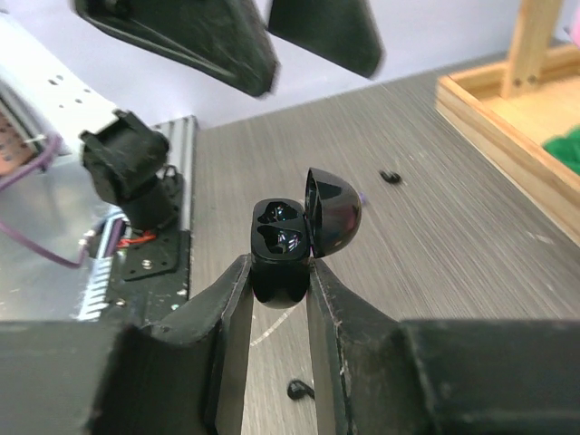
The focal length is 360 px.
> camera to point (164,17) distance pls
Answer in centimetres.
12.9 centimetres.
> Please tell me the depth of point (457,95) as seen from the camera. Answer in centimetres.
49.2 centimetres.
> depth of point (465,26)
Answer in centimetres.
67.7 centimetres.
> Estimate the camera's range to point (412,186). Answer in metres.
0.452 metres.
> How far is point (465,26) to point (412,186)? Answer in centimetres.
44.0 centimetres.
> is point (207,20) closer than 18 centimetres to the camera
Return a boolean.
True
